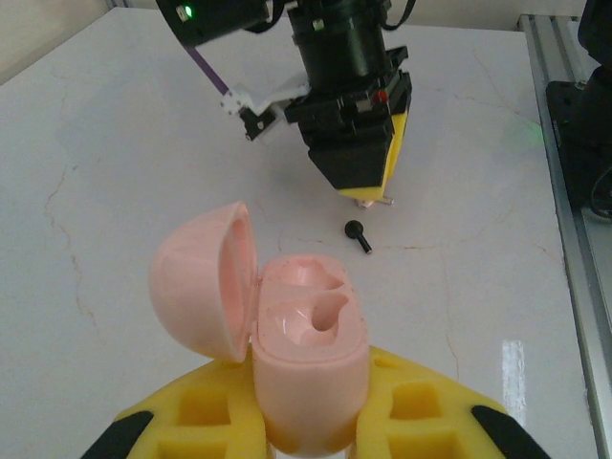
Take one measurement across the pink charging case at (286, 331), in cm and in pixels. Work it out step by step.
Actual size: about 4.6 cm
Edge pixels: (186, 223), (359, 410)
Apparent size = sqrt((359 - 186)^2 + (410 - 223)^2) = 255 px
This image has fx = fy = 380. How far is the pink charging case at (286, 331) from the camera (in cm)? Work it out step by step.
Distance from the camera = focal length * actual size / apparent size = 380 * 4.6 / 255 = 6.9 cm
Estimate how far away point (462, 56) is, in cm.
50.8
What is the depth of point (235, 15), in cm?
22.9
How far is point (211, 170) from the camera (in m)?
0.387
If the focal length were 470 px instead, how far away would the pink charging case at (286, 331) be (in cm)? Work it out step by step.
Distance from the camera = focal length * actual size / apparent size = 470 * 4.6 / 255 = 8.5 cm
